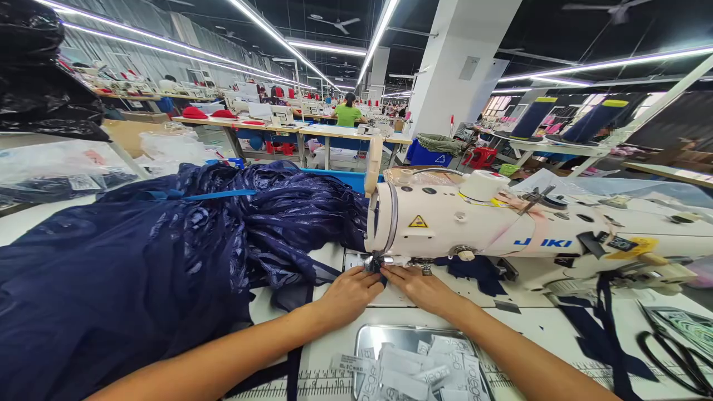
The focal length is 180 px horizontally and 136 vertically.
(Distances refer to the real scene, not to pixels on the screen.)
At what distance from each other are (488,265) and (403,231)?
0.967 ft

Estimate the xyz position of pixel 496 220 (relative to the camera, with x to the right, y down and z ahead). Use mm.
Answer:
(144, 29, 194)

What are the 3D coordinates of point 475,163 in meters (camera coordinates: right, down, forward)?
(2.415, -1.081, 3.865)

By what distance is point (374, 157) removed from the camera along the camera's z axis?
0.219 meters

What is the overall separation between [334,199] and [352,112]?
274.1 centimetres

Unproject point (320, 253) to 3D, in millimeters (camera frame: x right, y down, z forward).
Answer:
(-96, 150, 376)

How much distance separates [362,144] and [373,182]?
2.012 metres

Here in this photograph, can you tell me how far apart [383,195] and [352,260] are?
0.249 meters

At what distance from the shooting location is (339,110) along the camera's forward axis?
259.3cm

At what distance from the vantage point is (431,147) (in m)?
2.252

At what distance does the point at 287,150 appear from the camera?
10.175ft

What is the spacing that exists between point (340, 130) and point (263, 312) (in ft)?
6.376

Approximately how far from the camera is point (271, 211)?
34.0cm

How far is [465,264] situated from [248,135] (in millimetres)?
2264

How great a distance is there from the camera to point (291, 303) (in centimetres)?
27.4

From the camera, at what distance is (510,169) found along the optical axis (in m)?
3.841

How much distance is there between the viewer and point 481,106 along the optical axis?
2273 mm

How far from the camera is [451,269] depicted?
36.2 centimetres
